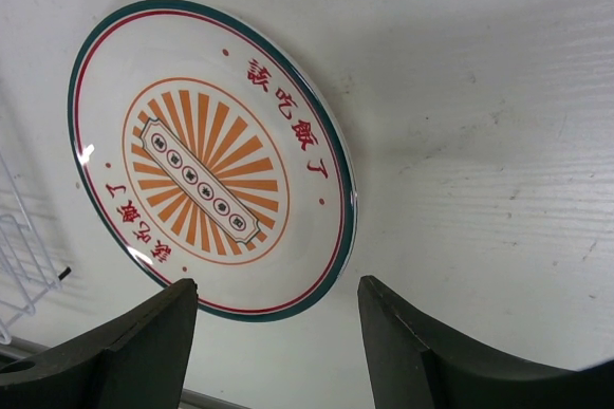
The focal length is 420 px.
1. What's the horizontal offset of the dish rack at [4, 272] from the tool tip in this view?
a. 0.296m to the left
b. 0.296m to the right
a
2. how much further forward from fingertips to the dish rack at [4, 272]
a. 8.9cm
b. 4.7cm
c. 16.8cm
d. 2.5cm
c
